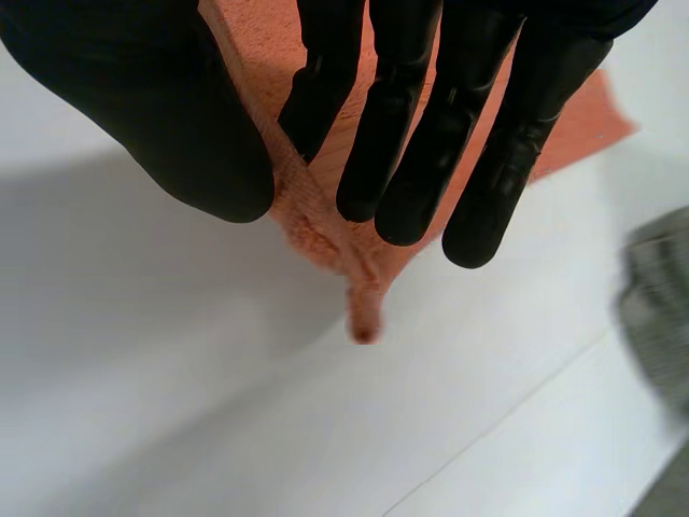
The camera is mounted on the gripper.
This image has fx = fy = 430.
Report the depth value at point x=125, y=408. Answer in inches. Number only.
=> 7.0
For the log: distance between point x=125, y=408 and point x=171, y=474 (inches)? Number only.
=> 1.4
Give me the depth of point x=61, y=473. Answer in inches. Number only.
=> 6.6
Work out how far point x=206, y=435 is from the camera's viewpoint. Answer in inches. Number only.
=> 7.4
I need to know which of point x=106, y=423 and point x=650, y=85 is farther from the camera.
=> point x=650, y=85
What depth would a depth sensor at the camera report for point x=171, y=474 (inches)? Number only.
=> 7.2
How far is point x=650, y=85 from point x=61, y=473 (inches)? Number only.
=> 21.2
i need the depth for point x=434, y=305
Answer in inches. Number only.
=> 9.8
